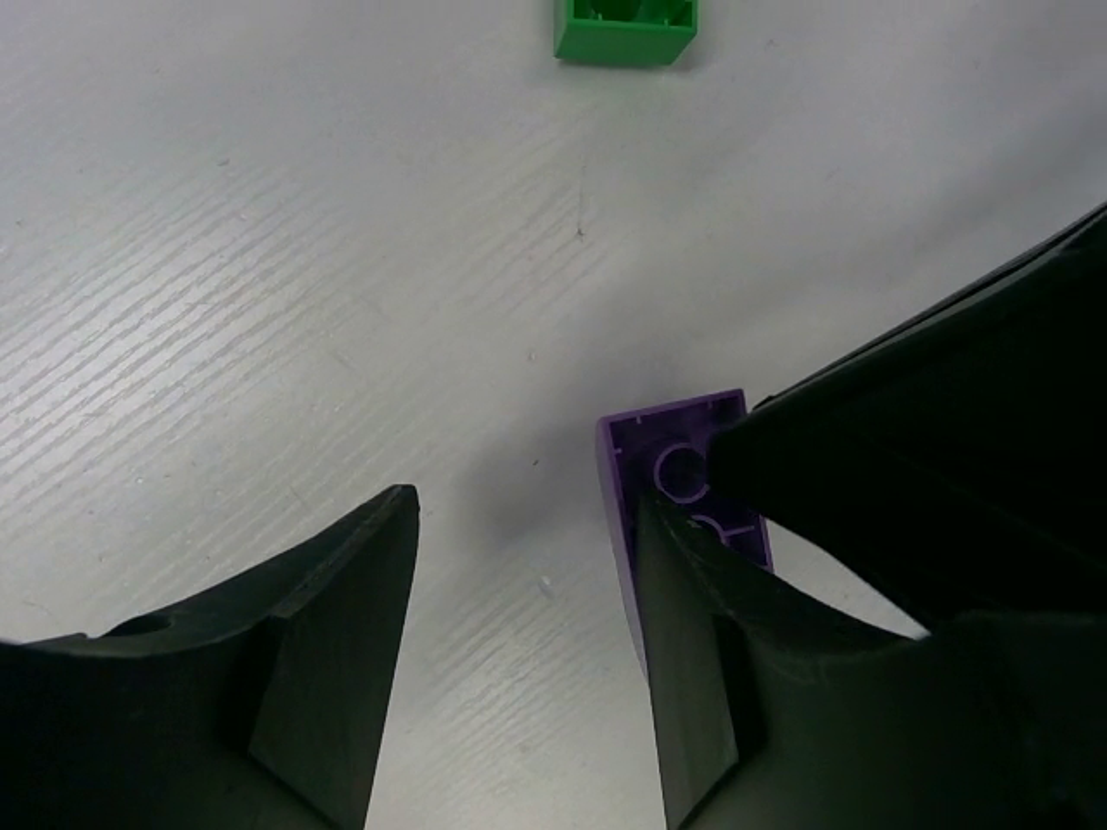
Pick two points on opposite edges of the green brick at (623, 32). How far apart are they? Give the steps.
Real size ≈ 3.3 cm
Edges: (556, 32), (696, 32)
Size in pixels = 696 − 556 = 140 px
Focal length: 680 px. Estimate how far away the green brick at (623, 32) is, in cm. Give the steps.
Distance from the camera = focal length × real size / size in pixels = 680 × 3.3 / 140 = 16.0 cm
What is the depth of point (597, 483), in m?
0.188
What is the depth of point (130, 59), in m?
0.158
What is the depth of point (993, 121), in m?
0.197
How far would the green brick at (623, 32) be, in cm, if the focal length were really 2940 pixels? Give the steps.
Distance from the camera = focal length × real size / size in pixels = 2940 × 3.3 / 140 = 69.3 cm
